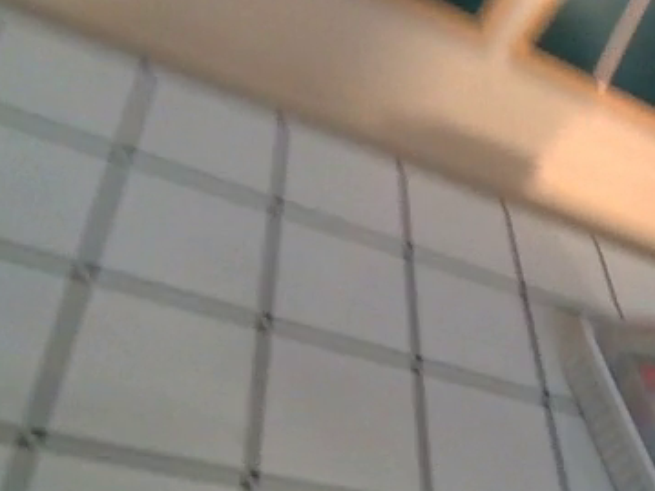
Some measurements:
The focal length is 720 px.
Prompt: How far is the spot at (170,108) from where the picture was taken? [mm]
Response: I'd say 516 mm.

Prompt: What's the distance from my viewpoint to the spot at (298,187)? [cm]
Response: It's about 51.6 cm away.

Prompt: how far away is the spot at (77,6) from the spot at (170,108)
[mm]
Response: roughly 103 mm

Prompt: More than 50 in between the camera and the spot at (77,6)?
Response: Nope

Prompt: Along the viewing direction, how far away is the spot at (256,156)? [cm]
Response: Roughly 51.9 cm.

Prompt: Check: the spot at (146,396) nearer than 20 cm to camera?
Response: Nope

